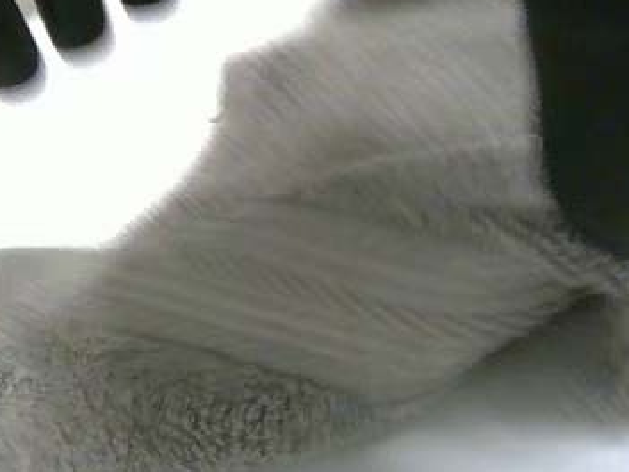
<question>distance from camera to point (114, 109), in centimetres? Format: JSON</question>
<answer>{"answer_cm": 36.0}</answer>
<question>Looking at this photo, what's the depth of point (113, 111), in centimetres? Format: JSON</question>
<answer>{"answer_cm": 35.9}</answer>
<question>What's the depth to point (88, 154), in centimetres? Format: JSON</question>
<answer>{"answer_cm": 33.3}</answer>
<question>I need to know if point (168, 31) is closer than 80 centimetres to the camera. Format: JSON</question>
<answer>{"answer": true}</answer>
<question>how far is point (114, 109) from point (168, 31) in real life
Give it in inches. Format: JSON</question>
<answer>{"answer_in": 3.1}</answer>
